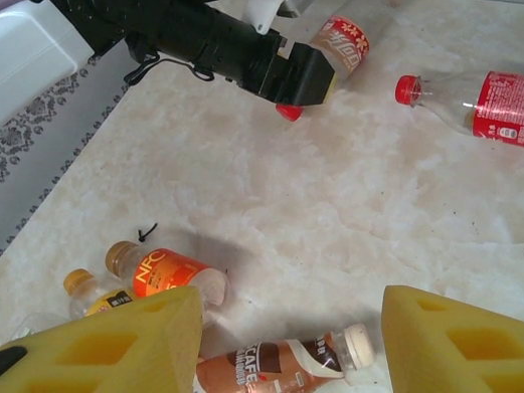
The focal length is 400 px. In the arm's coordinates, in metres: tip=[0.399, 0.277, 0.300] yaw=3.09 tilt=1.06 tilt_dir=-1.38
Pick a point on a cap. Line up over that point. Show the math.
Cap: at (359, 343)
Where the gripper would land: (431, 373)
Error right in the image ≈ -0.048 m
Error up in the image ≈ 0.023 m
Image right, in the arm's axes = (cos(yaw), sin(yaw)) = (cos(3.09), sin(3.09)) = (-0.999, 0.052)
Image up, in the arm's axes = (-sin(yaw), cos(yaw)) = (-0.052, -0.999)
Move = error right × image right + error up × image up = -0.048 × (-0.999, 0.052) + 0.023 × (-0.052, -0.999) = (0.047, -0.025) m
Target = tip + move = (0.399, 0.277) + (0.047, -0.025) = (0.446, 0.252) m
Length of the move = √(0.047² + (-0.025)²) = 0.053 m
Lined up before moving (within 0.02 m)? 0.053 ≥ 0.02, so no
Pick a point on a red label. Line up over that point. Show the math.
Red label: at (508, 99)
Where the gripper would land: (431, 373)
Error right in the image ≈ 0.109 m
Error up in the image ≈ 0.198 m
Image right, in the arm's axes = (cos(yaw), sin(yaw)) = (cos(3.09), sin(3.09)) = (-0.999, 0.052)
Image up, in the arm's axes = (-sin(yaw), cos(yaw)) = (-0.052, -0.999)
Move = error right × image right + error up × image up = 0.109 × (-0.999, 0.052) + 0.198 × (-0.052, -0.999) = (-0.119, -0.192) m
Target = tip + move = (0.399, 0.277) + (-0.119, -0.192) = (0.280, 0.085) m
Length of the move = √((-0.119)² + (-0.192)²) = 0.226 m
Lined up before moving (within 0.02 m)? 0.226 ≥ 0.02, so no
